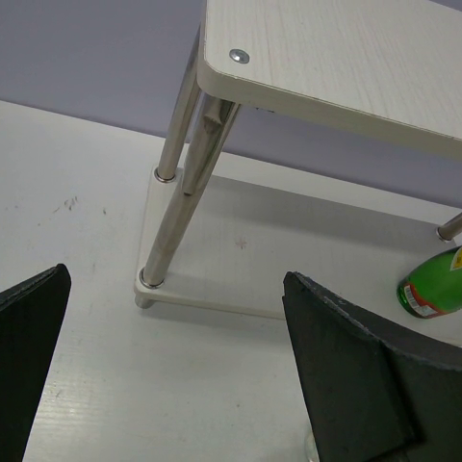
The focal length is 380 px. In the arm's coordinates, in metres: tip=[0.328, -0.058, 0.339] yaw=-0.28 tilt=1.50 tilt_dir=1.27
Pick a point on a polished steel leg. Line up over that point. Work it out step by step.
Polished steel leg: at (218, 113)
Going straight down, the gripper lands at: (105, 416)
Gap right in the picture: about 0.023 m
Gap up in the picture: about 0.118 m
Picture right, in the arm's axes = (cos(yaw), sin(yaw)) = (cos(-0.28), sin(-0.28)) = (0.961, -0.276)
Picture up, in the arm's axes = (-sin(yaw), cos(yaw)) = (0.276, 0.961)
Move = gap right * picture right + gap up * picture up = 0.023 * (0.961, -0.276) + 0.118 * (0.276, 0.961) = (0.055, 0.107) m
New position = tip + move = (0.328, -0.058) + (0.055, 0.107) = (0.383, 0.049) m
Length of the move = sqrt(0.055^2 + 0.107^2) = 0.120 m
Lined up before the move (within 0.02 m)? 0.120 >= 0.02, so no
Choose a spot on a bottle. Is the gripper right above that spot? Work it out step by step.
Bottle: at (453, 279)
Going straight down, the gripper lands at: (105, 416)
Gap right in the picture: about 0.374 m
Gap up in the picture: about 0.144 m
Picture right, in the arm's axes = (cos(yaw), sin(yaw)) = (cos(-0.28), sin(-0.28)) = (0.961, -0.276)
Picture up, in the arm's axes = (-sin(yaw), cos(yaw)) = (0.276, 0.961)
Move = gap right * picture right + gap up * picture up = 0.374 * (0.961, -0.276) + 0.144 * (0.276, 0.961) = (0.399, 0.035) m
New position = tip + move = (0.328, -0.058) + (0.399, 0.035) = (0.727, -0.023) m
Length of the move = sqrt(0.399^2 + 0.035^2) = 0.401 m
Lined up (within 0.02 m)? 0.401 >= 0.02, so no
